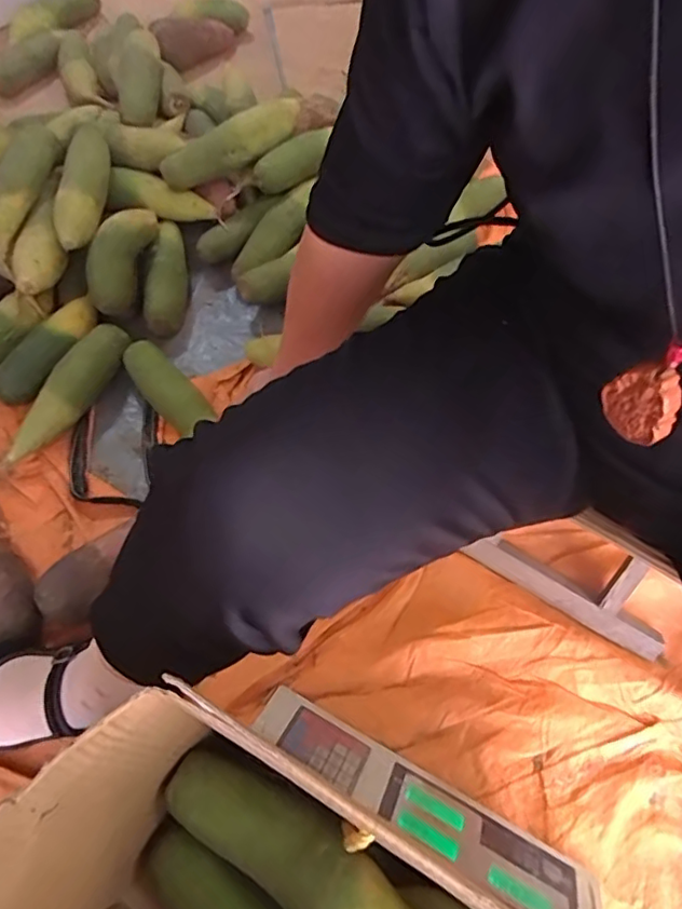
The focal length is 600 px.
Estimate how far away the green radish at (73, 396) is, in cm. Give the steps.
Opposite edges: (110, 324), (3, 470)
Physical size ≈ 22.2 cm
Apparent size = √((110 − 3)² + (470 − 324)²) = 181 px
Distance = focal length × physical size ÷ apparent size = 600 × 22.2 ÷ 181 = 73.6 cm
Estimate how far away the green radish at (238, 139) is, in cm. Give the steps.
Opposite edges: (166, 182), (300, 106)
Physical size ≈ 21.8 cm
Apparent size = √((300 − 166)² + (182 − 106)²) = 154 px
Distance = focal length × physical size ÷ apparent size = 600 × 21.8 ÷ 154 = 84.9 cm
